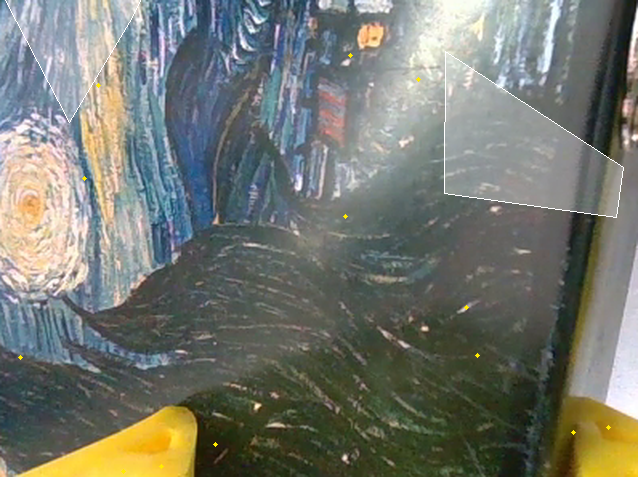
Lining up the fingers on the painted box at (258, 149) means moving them 16 mm to the left and 45 mm up.
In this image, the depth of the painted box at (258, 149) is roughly 78 mm.
